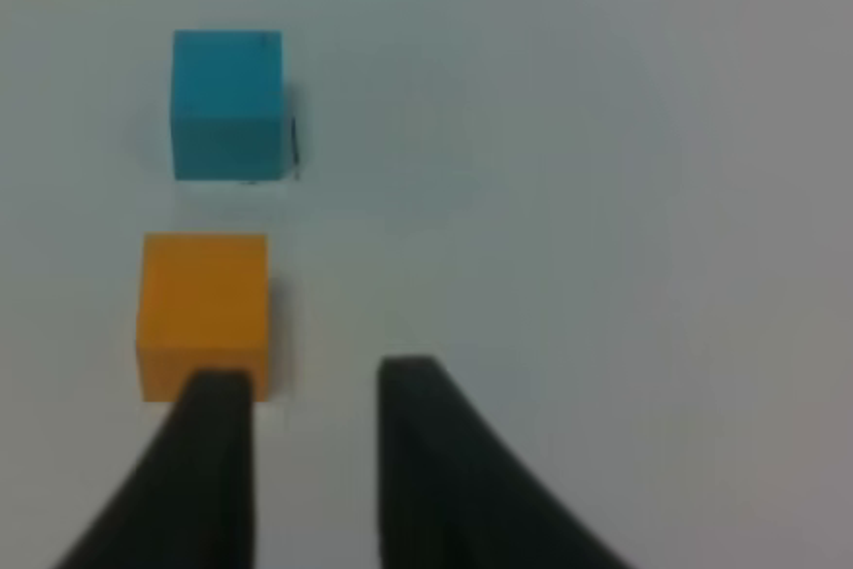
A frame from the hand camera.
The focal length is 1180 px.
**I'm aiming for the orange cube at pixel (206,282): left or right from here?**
Left.

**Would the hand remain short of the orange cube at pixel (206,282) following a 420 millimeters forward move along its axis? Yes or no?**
No.

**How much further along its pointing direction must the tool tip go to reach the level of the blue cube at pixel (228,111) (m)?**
Around 0.285 meters.

